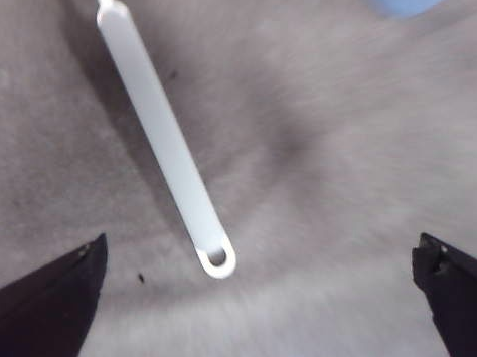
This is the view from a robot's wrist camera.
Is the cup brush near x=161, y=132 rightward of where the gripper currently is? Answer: No
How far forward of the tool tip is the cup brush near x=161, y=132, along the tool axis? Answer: 13.3 centimeters
